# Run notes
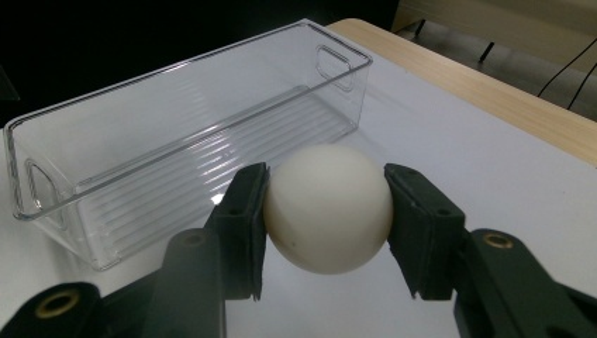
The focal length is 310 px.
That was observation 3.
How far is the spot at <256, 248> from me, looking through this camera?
7.7 cm

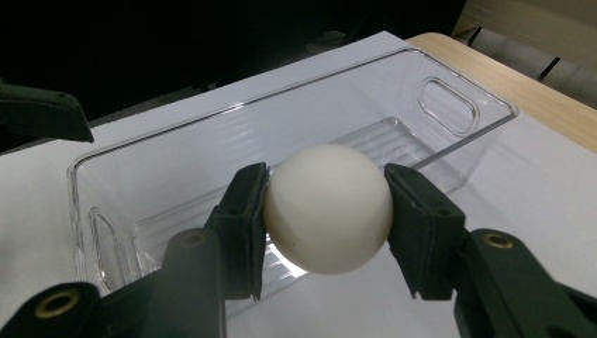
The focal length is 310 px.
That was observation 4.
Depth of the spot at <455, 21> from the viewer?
110.3 cm

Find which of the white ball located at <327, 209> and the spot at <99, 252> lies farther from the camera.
the spot at <99, 252>

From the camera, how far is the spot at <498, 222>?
22.2 cm

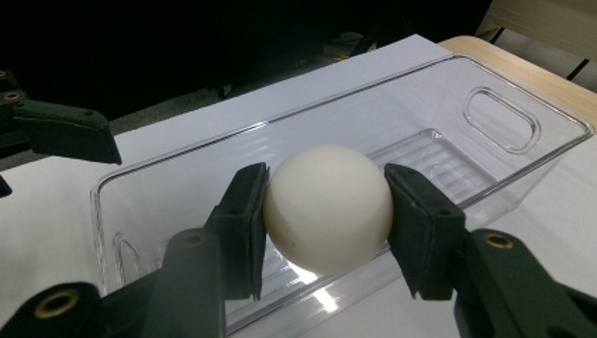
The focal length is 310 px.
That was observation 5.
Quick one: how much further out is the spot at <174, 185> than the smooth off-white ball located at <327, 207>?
10.9 cm

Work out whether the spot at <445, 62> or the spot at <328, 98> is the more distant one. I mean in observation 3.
the spot at <445, 62>

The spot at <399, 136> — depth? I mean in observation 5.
26.7 cm

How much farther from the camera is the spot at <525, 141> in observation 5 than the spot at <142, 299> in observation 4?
14.1 cm

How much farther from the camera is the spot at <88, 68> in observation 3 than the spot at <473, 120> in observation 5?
49.9 cm

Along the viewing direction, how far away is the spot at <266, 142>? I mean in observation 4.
23.9 cm

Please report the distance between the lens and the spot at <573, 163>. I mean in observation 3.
26.3 cm

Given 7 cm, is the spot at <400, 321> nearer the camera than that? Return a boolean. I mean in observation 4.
false

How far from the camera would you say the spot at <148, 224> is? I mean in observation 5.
19.3 cm

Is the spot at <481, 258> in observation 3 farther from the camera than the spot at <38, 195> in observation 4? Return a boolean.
false

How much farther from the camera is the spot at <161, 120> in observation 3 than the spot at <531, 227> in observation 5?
6.4 cm

